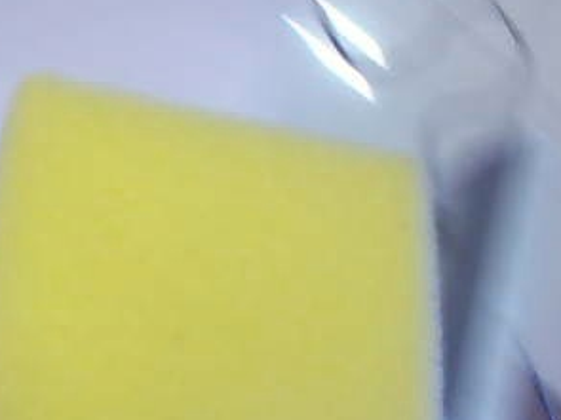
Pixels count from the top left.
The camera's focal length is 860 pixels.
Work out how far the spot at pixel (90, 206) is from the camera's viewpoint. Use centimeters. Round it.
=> about 12 cm
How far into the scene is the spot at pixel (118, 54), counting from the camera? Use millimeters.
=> about 244 mm
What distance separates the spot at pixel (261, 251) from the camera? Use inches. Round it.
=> about 5 in
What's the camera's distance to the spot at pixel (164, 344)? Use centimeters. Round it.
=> about 11 cm
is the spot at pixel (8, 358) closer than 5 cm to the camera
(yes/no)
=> no
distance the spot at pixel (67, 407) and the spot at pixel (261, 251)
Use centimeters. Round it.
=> about 4 cm
